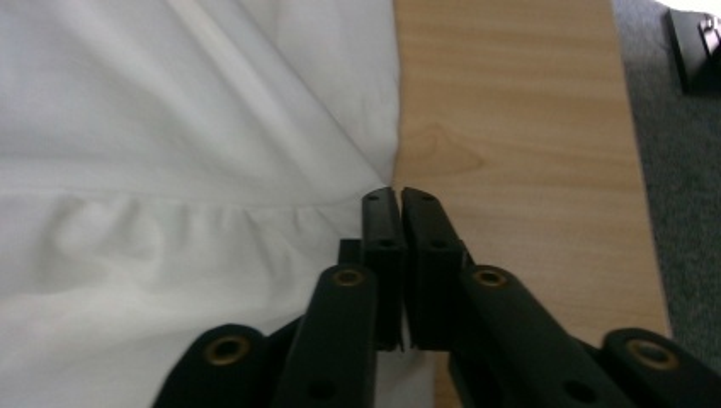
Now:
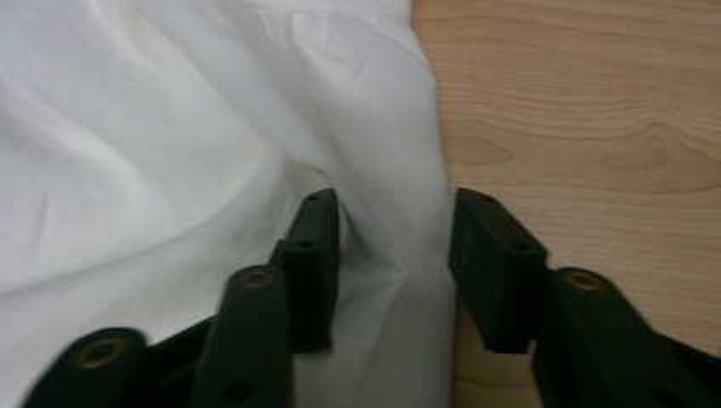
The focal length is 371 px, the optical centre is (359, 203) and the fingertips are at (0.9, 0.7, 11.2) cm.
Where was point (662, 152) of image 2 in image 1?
[433, 146]
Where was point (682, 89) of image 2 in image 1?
[456, 99]
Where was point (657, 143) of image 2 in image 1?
[431, 139]
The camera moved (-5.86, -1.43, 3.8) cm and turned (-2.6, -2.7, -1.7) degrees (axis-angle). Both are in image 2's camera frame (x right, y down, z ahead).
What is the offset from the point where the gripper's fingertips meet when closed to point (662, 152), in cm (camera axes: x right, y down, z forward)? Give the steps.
In image 1: (433, 146)
Lens distortion: small
With the camera's turn undone = (433, 146) rotated by (2.6, 2.7, 1.7) degrees = (454, 130)
Disparity in x = 454 - 662 = -208 px
Pixels from centre = 454 - 359 = 95 px
Depth = (focal length × move right - pixels from centre × move ahead) / disparity = (371 × (-5.86) - 95 × 3.8) / (-208) = (-2174.06 - 361) / (-208) = -2535.06 / (-208) = 12.2 cm
Right of the camera = (x - centre x) × depth / focal length = (662 - 359) × 12.2 / 371 = 10.0 cm
Down from the camera = (y - centre y) × depth / focal length = (152 - 203) × 12.2 / 371 = -1.7 cm
Offset = (right, down, depth) - fingertips = (10.0, -1.7, 12.2) - (0.9, 0.7, 11.2) = (9.1, -2.4, 1.0) cm
Is that point where the fingertips would close? no
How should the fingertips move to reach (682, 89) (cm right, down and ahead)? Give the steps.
In image 1: (456, 99)
Lens distortion: small
With the camera's turn undone = (456, 99) rotated by (2.6, 2.7, 1.7) degrees = (480, 82)
Disparity in x = 480 - 682 = -202 px
Pixels from centre = 480 - 359 = 121 px
Depth = (focal length × move right - pixels from centre × move ahead) / disparity = (371 × (-5.86) - 121 × 3.8) / (-202) = (-2174.06 - 459.8) / (-202) = -2633.86 / (-202) = 13.0 cm
Right of the camera = (x - centre x) × depth / focal length = (682 - 359) × 13.0 / 371 = 11.3 cm
Down from the camera = (y - centre y) × depth / focal length = (89 - 203) × 13.0 / 371 = -4.0 cm
Offset = (right, down, depth) - fingertips = (11.3, -4.0, 13.0) - (0.9, 0.7, 11.2) = (10.4, -4.7, 1.8) cm
Is that point where the fingertips would close? no
